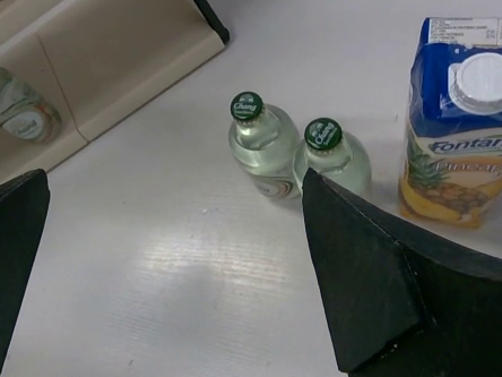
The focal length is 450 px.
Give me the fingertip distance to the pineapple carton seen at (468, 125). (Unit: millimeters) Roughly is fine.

About 191 mm

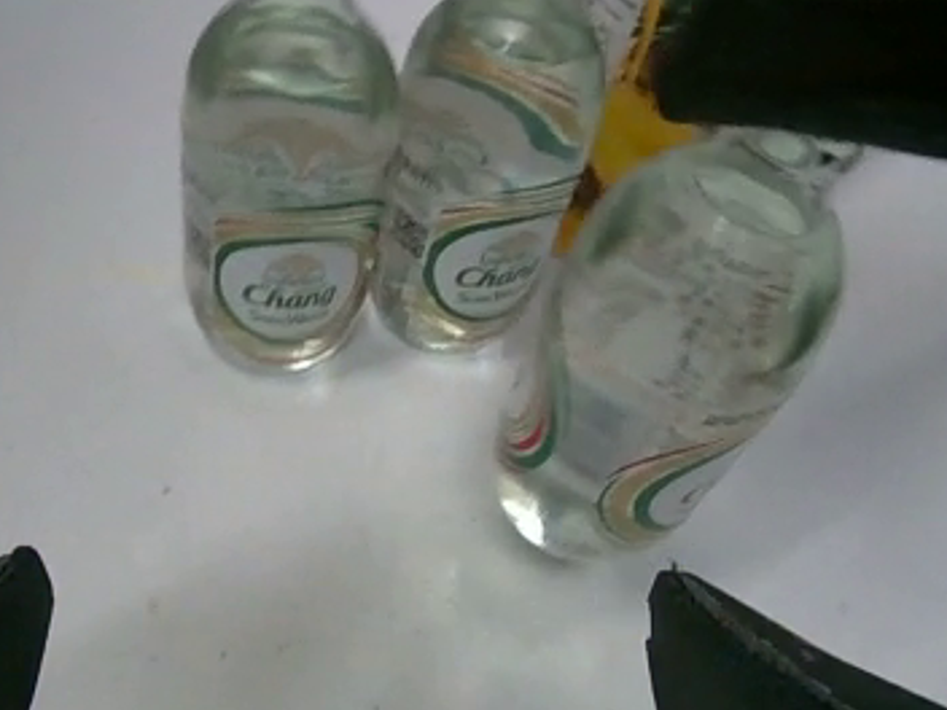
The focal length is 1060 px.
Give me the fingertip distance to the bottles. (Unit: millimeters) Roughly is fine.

About 176 mm

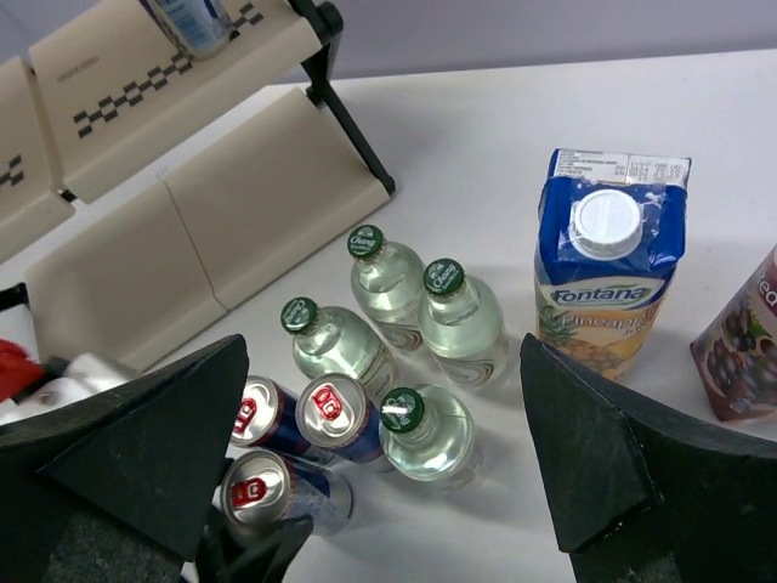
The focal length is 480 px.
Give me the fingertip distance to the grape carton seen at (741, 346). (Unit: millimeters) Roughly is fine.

About 281 mm

